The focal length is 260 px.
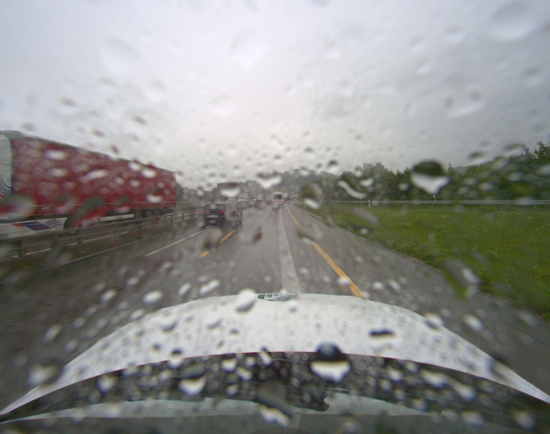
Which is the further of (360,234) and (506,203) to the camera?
(506,203)

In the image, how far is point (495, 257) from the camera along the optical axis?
639cm

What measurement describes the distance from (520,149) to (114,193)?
113ft

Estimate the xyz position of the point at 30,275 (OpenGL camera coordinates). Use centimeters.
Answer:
(-504, -117, -540)

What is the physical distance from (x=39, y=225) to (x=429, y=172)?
40.0m

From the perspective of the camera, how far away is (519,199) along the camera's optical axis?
23.7 metres

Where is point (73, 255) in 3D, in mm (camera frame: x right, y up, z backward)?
(-5108, -941, -6595)

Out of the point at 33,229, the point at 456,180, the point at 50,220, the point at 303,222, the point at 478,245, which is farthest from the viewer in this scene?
the point at 456,180

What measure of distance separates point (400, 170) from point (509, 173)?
19.4 meters

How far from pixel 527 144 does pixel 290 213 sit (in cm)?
2287

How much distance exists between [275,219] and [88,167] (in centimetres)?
3146

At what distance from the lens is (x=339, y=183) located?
68197 millimetres

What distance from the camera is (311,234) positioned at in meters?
10.8

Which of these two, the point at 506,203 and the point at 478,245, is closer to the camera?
the point at 478,245

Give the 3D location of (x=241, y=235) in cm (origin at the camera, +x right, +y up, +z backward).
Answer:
(-135, -74, -1065)

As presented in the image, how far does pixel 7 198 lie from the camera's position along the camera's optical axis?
869 cm

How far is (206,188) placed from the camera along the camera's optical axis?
12252 mm

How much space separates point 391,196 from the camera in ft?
142

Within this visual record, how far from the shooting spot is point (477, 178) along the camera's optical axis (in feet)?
98.7

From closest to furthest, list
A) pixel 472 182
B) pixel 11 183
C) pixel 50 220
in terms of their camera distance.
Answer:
pixel 11 183 < pixel 50 220 < pixel 472 182

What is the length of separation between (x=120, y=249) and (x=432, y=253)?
9114 mm

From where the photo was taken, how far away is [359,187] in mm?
53882
